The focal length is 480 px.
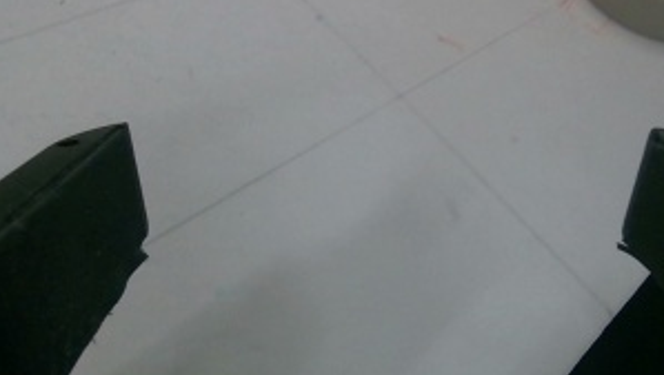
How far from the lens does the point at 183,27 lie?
7.32 inches

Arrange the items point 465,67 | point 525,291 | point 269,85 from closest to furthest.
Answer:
point 525,291 < point 269,85 < point 465,67

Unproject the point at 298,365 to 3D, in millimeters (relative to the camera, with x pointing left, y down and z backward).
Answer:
(9, 48, -130)

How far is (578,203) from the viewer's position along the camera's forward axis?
0.174 m

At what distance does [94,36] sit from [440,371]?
0.535 feet

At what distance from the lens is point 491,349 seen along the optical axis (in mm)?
141

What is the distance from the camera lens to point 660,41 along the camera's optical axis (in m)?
0.233

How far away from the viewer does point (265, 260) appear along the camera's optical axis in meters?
0.144

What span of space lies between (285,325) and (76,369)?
0.052 meters

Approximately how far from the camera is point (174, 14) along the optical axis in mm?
189

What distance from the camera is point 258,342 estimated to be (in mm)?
132

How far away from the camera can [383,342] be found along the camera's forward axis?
0.137 meters

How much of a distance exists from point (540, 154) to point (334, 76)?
86mm

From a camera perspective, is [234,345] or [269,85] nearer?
[234,345]

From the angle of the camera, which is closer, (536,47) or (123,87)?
(123,87)

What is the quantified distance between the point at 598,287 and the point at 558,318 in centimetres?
2.1

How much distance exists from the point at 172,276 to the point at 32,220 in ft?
0.256

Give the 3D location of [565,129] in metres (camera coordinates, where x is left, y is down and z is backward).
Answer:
(-0.095, -0.024, -0.192)

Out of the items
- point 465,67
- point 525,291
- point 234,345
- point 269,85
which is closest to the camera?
point 234,345

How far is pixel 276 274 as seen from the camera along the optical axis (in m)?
0.142

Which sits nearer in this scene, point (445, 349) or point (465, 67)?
point (445, 349)

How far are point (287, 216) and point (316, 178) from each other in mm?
17

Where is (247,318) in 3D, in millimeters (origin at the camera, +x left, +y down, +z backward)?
(23, 36, -134)
